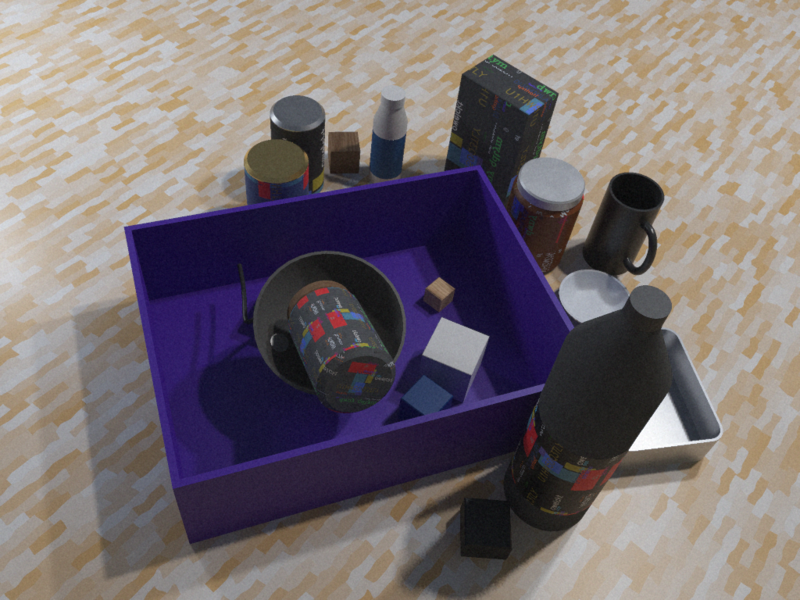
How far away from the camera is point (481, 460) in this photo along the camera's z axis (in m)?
0.814

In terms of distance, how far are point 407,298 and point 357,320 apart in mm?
223

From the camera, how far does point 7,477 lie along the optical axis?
0.756m

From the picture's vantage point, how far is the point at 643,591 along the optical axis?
0.745 m

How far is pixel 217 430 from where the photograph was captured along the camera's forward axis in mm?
804

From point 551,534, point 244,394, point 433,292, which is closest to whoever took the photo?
point 551,534

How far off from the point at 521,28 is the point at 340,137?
45.8 centimetres

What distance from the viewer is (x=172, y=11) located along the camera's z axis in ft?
4.112

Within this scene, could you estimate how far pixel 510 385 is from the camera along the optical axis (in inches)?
34.31

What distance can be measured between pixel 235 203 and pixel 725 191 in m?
0.676

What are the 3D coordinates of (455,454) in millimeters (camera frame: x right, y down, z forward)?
(54, 152, 778)

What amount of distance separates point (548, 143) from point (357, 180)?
29.2cm

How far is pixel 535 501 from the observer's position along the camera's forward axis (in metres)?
0.740

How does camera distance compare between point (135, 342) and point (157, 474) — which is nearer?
point (157, 474)

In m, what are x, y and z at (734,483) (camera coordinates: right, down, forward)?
(0.350, 0.193, 0.825)

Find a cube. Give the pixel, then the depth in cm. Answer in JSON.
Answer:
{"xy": [453, 357], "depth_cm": 82.0}

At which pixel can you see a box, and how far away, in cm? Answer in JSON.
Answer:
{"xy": [499, 122], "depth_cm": 94.2}

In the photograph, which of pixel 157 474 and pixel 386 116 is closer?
pixel 157 474

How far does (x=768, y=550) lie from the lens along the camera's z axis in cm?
78.3
